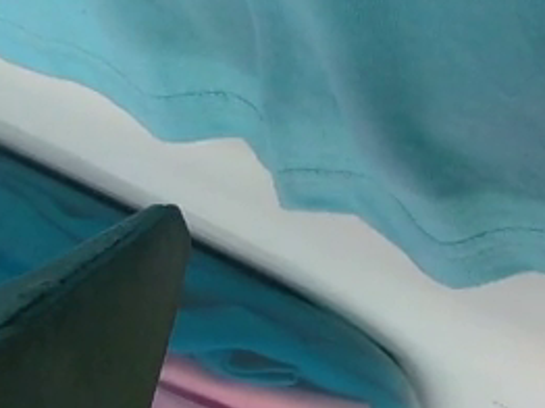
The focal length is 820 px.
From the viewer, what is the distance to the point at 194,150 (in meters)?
0.249

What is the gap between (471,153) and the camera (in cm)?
14.6

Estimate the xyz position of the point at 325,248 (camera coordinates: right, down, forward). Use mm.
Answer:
(17, 14, 262)

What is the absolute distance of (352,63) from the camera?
0.138 m

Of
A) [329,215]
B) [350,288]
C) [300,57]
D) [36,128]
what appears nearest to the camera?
[300,57]

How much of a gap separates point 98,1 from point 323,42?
0.232ft

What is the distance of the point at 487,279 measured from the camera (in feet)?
0.578

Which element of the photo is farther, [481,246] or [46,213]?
[46,213]

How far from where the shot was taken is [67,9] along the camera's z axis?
0.668 ft

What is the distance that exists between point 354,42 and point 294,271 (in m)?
0.171

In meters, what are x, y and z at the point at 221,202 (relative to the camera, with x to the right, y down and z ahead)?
(-0.016, -0.001, 0.277)

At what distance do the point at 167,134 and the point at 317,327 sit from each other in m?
0.118

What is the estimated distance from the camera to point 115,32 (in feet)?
0.642

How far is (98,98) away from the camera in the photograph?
0.255 meters

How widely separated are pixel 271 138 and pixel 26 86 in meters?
0.126

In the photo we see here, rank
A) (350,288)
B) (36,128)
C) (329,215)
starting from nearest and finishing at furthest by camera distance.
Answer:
1. (329,215)
2. (350,288)
3. (36,128)

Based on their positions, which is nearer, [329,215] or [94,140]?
[329,215]

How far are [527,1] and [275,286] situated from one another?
0.716 ft

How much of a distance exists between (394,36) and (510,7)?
0.076 ft

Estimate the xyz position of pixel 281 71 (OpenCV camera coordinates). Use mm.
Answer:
(2, -27, 165)

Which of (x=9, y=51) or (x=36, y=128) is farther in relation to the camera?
(x=36, y=128)

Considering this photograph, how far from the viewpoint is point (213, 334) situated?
295 mm

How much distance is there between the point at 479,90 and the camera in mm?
130
